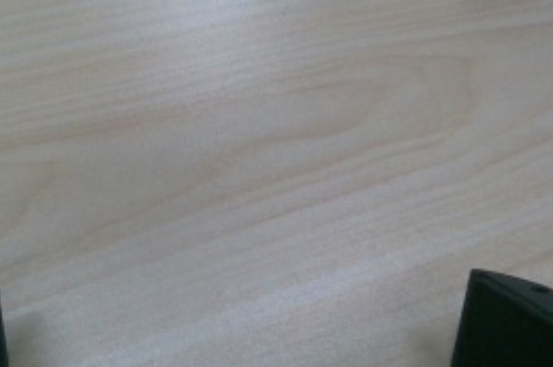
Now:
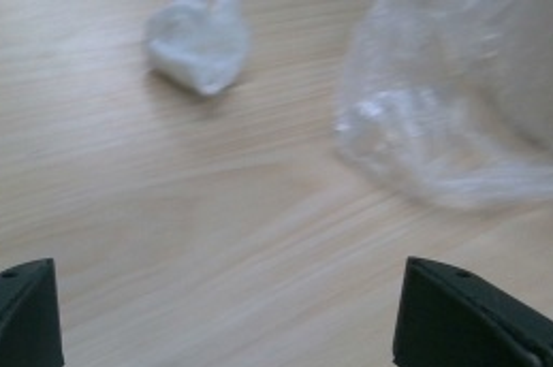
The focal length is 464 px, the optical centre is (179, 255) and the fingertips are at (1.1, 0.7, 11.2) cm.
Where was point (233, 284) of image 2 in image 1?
[539, 168]
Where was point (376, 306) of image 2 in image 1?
out of view
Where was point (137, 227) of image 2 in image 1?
[402, 88]
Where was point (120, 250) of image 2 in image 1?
[383, 114]
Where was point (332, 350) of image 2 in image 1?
out of view
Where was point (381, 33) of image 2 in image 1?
out of view
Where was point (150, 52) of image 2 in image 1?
out of view
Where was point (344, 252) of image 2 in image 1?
out of view
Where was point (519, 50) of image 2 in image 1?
out of view
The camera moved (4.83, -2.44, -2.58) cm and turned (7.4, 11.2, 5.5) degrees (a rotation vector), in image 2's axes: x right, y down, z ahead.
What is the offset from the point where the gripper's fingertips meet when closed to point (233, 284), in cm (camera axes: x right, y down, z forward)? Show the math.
Match in image 1: (539, 168)
Lens distortion: small
Corrected for the turn = (539, 168) rotated by (-7.4, -11.2, -5.5) degrees = (401, 210)
Disparity in x = 401 − 233 = 168 px
Pixels from centre = 401 − 179 = 222 px
Depth = (focal length × move right − pixels from centre × move ahead) ÷ disparity = (464 × 4.83 − 222 × (-2.58)) ÷ 168 = (2241.12 − (-572.76)) ÷ 168 = 2813.88 ÷ 168 = 16.7 cm
Right of the camera = (x − centre x) × depth ÷ focal length = (233 − 179) × 16.7 ÷ 464 = 1.9 cm
Down from the camera = (y − centre y) × depth ÷ focal length = (284 − 255) × 16.7 ÷ 464 = 1.0 cm
Offset = (right, down, depth) − fingertips = (1.9, 1.0, 16.7) − (1.1, 0.7, 11.2) = (0.8, 0.3, 5.5) cm
Would the fingertips close on that exact spot? no
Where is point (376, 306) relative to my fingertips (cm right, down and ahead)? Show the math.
Match in image 1: out of view, so can't triangulate
Depth ≈ 16.7 cm
Right of the camera = (x − centre x) × depth ÷ focal length = (376 − 179) × 16.7 ÷ 464 = 7.1 cm
Down from the camera = (y − centre y) × depth ÷ focal length = (306 − 255) × 16.7 ÷ 464 = 1.8 cm
Offset = (right, down, depth) − fingertips = (7.1, 1.8, 16.7) − (1.1, 0.7, 11.2) = (6.0, 1.1, 5.5) cm
Would the fingertips close on that exact spot? no
